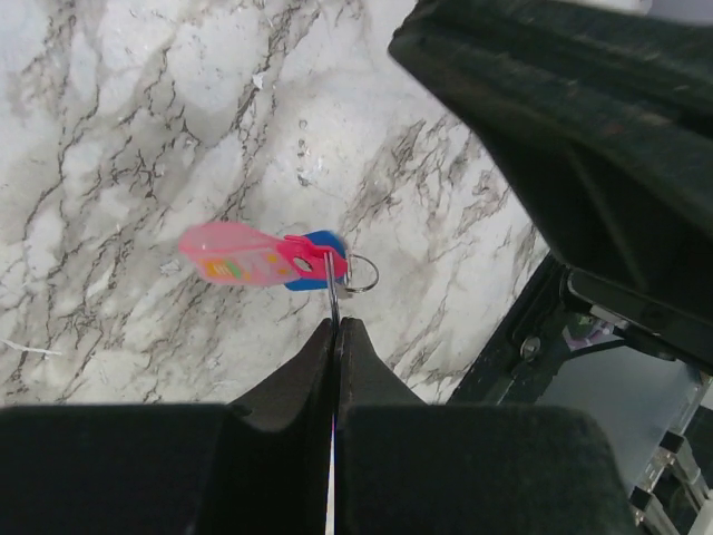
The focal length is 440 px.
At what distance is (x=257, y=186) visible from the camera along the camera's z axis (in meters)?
0.274

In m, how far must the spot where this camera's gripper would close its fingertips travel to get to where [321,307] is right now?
0.169

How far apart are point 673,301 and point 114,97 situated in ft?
0.831

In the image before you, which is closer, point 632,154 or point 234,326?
point 632,154

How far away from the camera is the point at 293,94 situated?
273 millimetres

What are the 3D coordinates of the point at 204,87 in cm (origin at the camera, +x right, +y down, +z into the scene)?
(-8.8, -10.5, 24.5)

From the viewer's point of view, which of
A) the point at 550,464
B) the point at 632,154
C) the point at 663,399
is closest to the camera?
the point at 550,464

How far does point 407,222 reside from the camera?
34.3 centimetres

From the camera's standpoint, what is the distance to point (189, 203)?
0.254 metres

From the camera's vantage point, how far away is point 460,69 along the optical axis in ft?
0.237

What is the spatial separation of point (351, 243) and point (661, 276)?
23.3 cm

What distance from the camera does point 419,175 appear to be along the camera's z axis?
1.116 feet

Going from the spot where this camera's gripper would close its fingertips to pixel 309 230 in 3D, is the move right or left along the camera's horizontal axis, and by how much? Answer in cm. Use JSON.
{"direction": "left", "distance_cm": 2.8}

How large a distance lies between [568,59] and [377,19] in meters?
0.265

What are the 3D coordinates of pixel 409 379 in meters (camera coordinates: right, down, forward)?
(0.043, 0.092, 0.381)

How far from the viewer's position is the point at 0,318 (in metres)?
0.217

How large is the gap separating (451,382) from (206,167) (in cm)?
28.8

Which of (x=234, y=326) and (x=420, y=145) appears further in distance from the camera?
(x=420, y=145)

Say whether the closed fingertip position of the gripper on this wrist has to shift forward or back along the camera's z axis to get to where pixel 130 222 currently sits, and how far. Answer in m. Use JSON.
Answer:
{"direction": "forward", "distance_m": 0.090}

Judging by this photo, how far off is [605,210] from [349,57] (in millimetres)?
246

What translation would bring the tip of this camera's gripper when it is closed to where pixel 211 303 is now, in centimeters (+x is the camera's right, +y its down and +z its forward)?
(-8.6, 0.0, 12.4)

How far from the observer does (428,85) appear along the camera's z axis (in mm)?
82

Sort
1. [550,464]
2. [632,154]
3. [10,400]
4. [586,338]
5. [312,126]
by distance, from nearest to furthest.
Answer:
1. [550,464]
2. [632,154]
3. [10,400]
4. [312,126]
5. [586,338]

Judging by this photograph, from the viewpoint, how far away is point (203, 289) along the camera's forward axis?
26.8 cm

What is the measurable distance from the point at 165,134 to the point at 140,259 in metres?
0.071

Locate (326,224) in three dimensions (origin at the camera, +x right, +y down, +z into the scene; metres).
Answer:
(-0.023, -0.034, 0.306)

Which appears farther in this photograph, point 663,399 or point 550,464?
point 663,399
